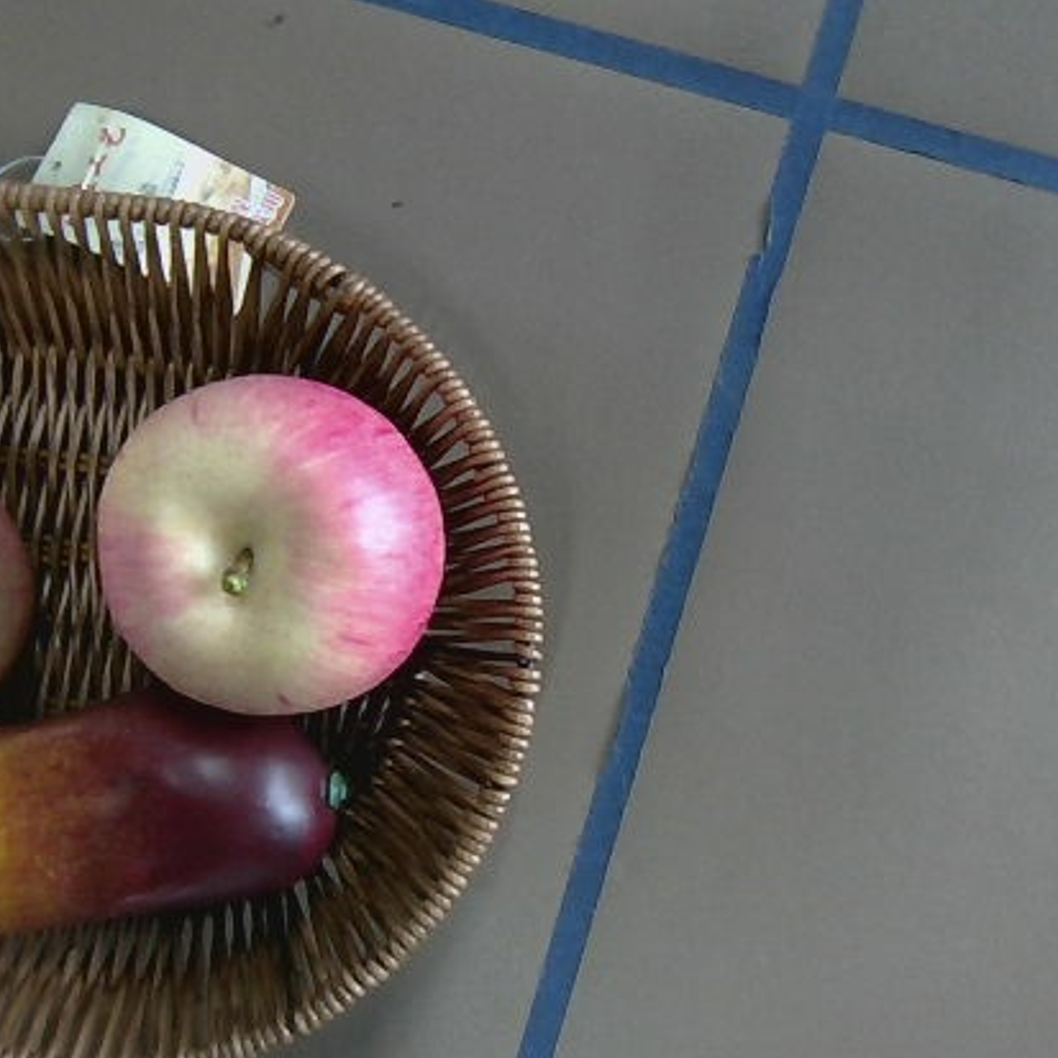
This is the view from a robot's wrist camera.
Input: Is the pink apple near <272, 531> more than 6 centimetres in width? Write 1 for yes and 0 for no.
Output: 1
Input: what depth is the pink apple near <272, 531> at
Output: approx. 26.4 centimetres
